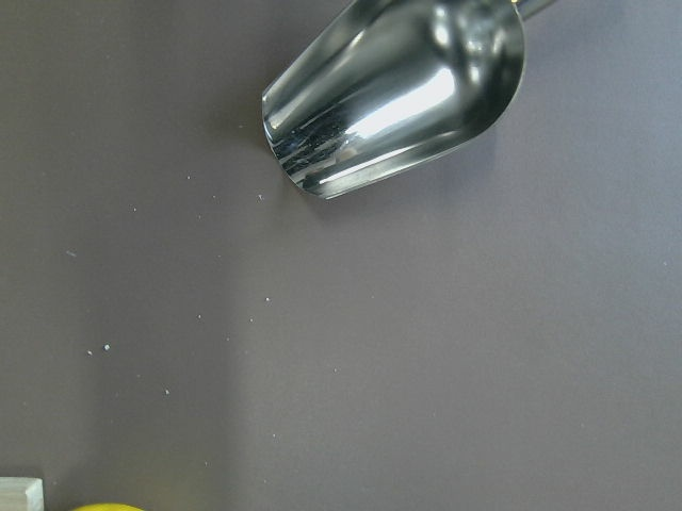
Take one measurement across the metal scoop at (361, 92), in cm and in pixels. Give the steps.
Real size ≈ 14.9 cm
Edges: (265, 131), (522, 27)
Apparent size = √((522 - 265)² + (131 - 27)²) = 277 px
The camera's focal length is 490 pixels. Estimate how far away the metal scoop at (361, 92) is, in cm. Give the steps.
Distance from the camera = focal length × real size / apparent size = 490 × 14.9 / 277 = 26.4 cm
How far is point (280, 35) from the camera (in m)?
0.294
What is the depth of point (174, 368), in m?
0.306
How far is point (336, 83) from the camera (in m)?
0.271
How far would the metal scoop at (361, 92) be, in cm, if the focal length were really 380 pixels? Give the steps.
Distance from the camera = focal length × real size / apparent size = 380 × 14.9 / 277 = 20.4 cm
